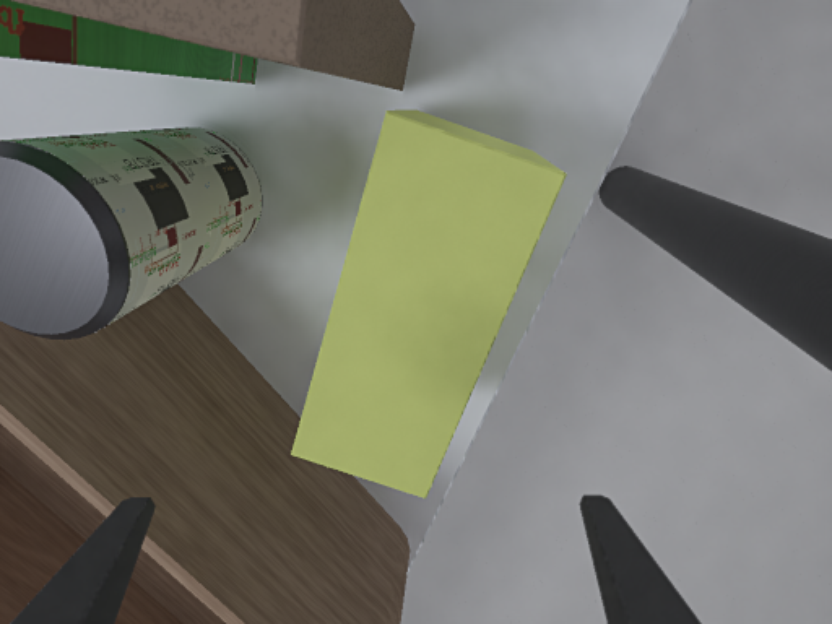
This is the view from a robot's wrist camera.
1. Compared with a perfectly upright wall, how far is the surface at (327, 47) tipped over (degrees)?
0
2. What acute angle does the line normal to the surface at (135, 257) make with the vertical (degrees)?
89
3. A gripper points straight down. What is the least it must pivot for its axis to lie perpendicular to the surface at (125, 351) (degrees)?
90
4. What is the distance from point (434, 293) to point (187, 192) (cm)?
10.6
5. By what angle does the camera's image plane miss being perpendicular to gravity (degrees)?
23
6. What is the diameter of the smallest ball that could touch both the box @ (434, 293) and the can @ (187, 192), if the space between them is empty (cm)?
6.3
